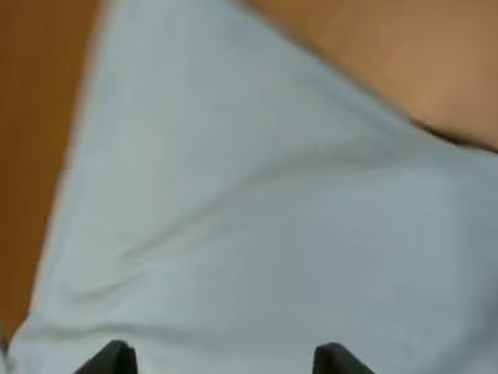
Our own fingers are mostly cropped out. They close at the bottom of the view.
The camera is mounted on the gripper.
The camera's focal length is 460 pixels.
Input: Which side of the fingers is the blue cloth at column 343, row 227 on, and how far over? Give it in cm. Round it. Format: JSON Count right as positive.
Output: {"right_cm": 6}
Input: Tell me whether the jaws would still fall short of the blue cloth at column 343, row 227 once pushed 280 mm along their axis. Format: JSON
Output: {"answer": false}
